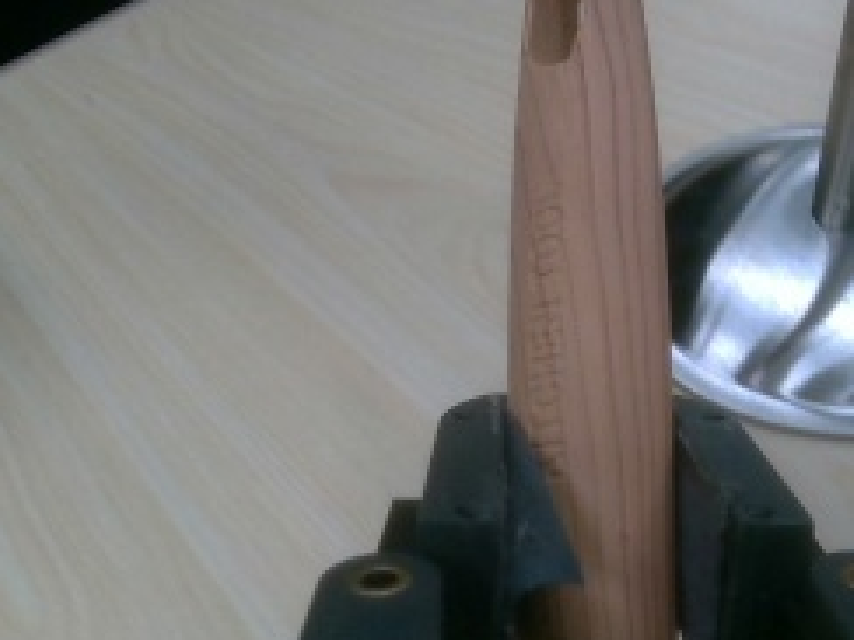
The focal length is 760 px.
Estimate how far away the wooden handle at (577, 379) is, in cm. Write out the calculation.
Actual size: about 1.9 cm
Endpoints: (512, 380), (669, 378)
Size in the image = sqrt((669 - 512)^2 + (380 - 378)^2) = 157 px
Depth = focal length * actual size / size in the image = 760 * 1.9 / 157 = 9.2 cm
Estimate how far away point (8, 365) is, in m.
0.294
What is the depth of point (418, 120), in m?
0.349
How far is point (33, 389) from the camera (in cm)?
28.4
